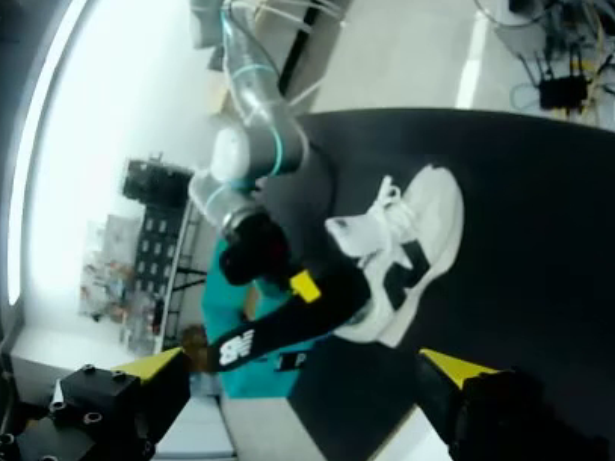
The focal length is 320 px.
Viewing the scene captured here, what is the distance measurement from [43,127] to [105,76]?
2.685ft

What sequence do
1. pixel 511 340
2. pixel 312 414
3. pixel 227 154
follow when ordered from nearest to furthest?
1. pixel 511 340
2. pixel 227 154
3. pixel 312 414

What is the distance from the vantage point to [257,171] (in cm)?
55.9

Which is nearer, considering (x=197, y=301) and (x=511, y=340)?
(x=511, y=340)

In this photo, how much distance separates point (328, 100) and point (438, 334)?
7.960 feet

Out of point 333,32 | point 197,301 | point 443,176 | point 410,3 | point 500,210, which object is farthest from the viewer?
point 197,301

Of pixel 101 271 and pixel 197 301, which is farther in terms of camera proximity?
pixel 197 301

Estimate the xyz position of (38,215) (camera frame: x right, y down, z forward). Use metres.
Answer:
(-2.789, -0.173, 2.443)

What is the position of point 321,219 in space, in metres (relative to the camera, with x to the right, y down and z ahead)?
(0.032, -0.025, 0.748)

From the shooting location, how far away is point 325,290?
1.456ft

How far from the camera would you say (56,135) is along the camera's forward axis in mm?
2316

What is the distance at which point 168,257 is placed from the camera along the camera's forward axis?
283.1 centimetres

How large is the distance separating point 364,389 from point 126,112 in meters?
3.110

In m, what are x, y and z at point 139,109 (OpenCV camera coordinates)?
(-1.614, -1.175, 2.622)

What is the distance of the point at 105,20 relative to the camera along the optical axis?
84.91 inches

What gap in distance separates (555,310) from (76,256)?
12.131 ft

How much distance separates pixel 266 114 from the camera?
56.0cm

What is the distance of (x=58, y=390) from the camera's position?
87.34 inches

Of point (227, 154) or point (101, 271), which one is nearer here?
point (227, 154)

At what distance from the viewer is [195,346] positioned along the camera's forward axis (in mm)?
3298

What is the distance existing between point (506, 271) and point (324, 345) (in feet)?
1.340

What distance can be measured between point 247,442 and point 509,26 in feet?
11.125

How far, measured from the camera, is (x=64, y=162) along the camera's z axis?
2432 millimetres
